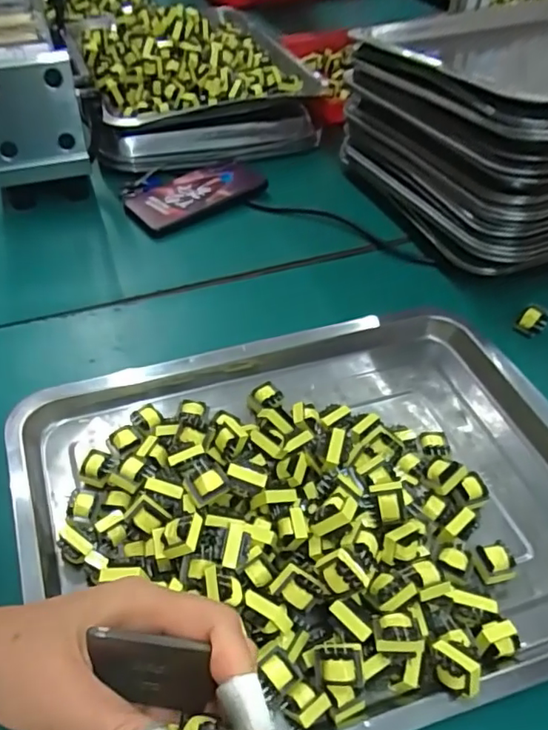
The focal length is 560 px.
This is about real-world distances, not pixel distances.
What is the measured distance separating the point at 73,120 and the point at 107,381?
1.093 feet

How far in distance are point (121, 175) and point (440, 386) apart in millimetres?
454

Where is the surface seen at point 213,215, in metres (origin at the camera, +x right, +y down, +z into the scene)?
(-0.073, -0.161, 0.643)

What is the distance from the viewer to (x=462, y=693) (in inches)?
11.21

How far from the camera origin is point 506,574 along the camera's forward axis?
13.89 inches

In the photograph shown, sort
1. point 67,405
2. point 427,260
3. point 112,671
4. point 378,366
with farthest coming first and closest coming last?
point 427,260
point 378,366
point 67,405
point 112,671

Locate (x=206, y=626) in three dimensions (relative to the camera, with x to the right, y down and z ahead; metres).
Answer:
(-0.026, 0.099, 0.195)

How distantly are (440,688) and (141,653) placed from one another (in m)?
0.181

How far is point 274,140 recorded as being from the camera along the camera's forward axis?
75.5 cm

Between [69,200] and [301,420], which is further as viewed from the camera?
[69,200]

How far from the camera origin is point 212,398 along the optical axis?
0.452m

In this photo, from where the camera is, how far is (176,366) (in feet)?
1.438

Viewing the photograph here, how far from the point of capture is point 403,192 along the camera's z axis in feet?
2.036

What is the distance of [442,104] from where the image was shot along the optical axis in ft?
1.725

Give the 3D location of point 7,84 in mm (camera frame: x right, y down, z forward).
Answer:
(-268, -273, 563)

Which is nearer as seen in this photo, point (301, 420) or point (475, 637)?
point (475, 637)

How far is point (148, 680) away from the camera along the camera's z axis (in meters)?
0.203

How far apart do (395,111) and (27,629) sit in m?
0.576

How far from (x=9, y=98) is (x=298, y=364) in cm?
40.2

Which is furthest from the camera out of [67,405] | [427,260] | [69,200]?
[69,200]

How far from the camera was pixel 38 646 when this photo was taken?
194mm

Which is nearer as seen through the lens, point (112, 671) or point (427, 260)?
point (112, 671)

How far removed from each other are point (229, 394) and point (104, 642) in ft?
0.914
